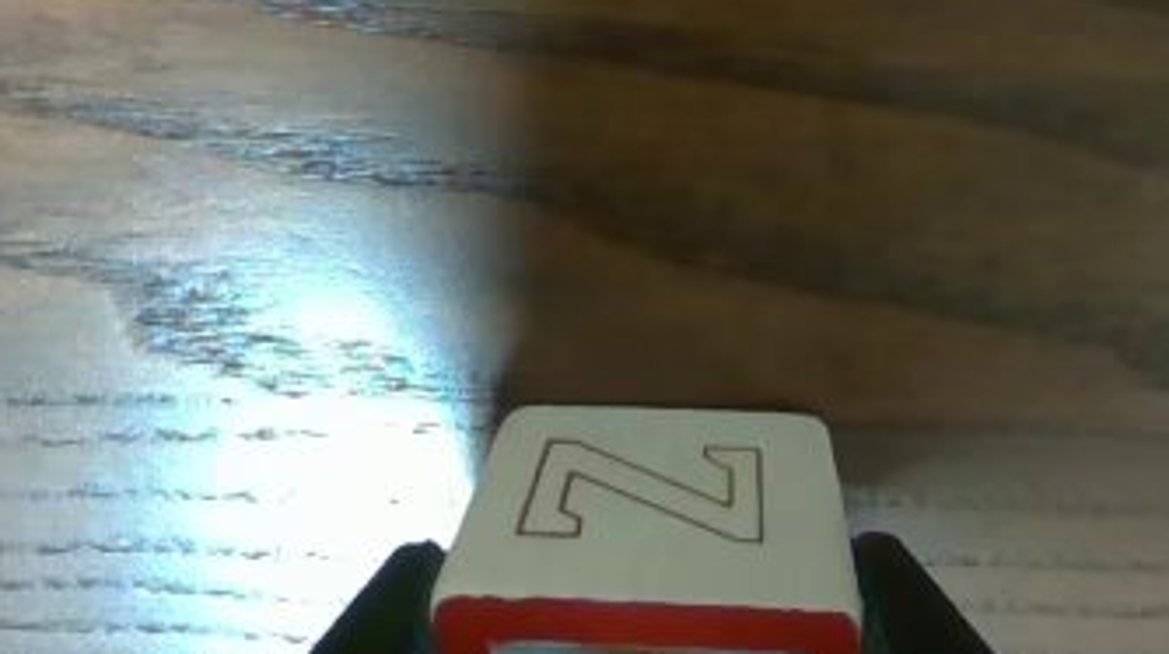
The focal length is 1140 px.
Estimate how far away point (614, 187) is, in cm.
10.0
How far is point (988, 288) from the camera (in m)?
0.102
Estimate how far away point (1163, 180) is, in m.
0.099
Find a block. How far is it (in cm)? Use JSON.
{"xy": [649, 603], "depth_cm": 7.5}
